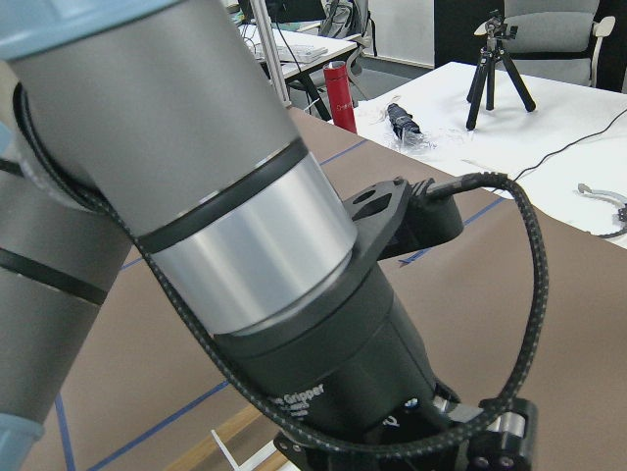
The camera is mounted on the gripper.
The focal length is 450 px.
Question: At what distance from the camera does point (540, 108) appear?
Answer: About 1.274 m.

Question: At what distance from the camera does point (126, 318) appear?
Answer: About 0.808 m.

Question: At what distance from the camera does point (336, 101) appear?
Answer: About 1.290 m.

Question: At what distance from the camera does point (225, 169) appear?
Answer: About 0.152 m.

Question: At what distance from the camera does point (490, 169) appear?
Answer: About 1.098 m.

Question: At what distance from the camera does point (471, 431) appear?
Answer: About 0.173 m.

